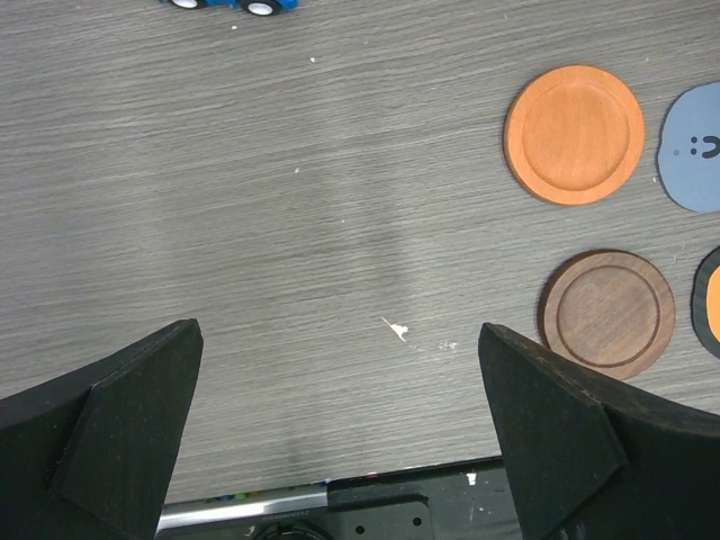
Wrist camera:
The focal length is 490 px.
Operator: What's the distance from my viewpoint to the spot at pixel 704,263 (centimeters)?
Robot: ~32.9 centimeters
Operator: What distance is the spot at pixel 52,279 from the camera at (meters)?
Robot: ~0.328 meters
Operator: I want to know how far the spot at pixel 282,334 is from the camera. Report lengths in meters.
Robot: ~0.333 meters
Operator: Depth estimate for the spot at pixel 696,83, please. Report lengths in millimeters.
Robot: ~322 millimeters
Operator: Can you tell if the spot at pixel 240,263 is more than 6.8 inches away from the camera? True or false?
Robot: true
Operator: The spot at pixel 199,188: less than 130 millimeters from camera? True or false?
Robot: false
